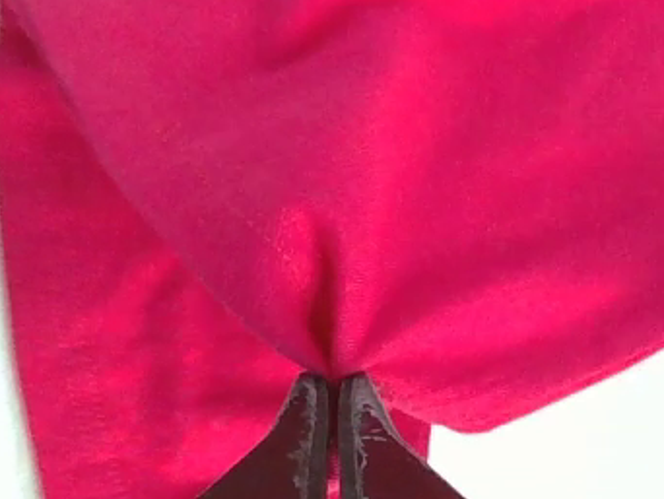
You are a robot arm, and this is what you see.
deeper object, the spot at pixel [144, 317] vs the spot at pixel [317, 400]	spot at pixel [144, 317]
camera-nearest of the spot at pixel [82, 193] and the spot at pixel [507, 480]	spot at pixel [82, 193]
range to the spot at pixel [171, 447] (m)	0.218
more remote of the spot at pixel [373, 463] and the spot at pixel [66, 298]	spot at pixel [66, 298]
